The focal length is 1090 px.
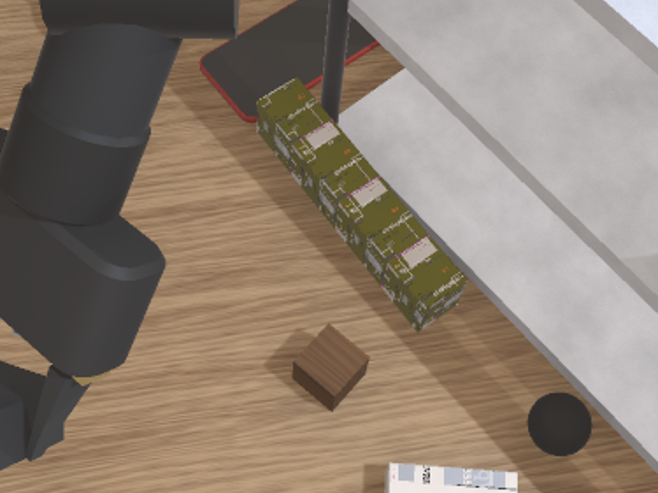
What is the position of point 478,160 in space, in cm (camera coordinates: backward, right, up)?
(-83.4, 11.4, 6.6)

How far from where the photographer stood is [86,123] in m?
0.432

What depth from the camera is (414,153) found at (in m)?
0.833

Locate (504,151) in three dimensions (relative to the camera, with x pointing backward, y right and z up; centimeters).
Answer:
(-65.3, 10.5, 5.7)

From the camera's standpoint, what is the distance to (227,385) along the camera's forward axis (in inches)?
30.12

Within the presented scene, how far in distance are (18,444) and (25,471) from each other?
24.0 centimetres

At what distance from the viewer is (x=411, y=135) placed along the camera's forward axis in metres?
0.840

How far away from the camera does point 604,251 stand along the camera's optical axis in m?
0.631

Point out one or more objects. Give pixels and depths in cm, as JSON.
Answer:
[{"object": "phone", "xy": [279, 53], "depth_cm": 87.3}]

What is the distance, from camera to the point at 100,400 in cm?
75.6

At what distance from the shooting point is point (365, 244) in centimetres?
77.8

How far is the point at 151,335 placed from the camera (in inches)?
30.60
